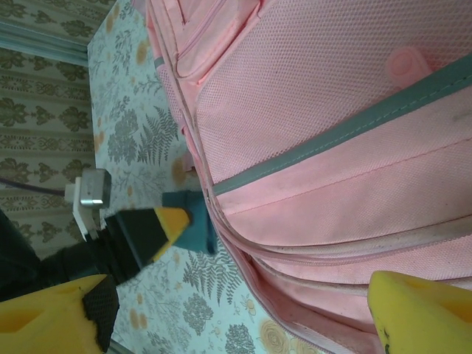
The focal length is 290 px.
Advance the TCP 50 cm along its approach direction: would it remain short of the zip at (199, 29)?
No
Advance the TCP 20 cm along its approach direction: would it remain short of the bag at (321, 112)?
No
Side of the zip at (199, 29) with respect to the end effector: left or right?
Left, as far as I can tell.
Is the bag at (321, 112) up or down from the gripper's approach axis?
Shift up.
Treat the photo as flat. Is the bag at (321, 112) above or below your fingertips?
The bag at (321, 112) appears above the fingertips in the photo.
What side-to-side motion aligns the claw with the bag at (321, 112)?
My estimate is 45 mm to the right.
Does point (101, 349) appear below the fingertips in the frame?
Yes.
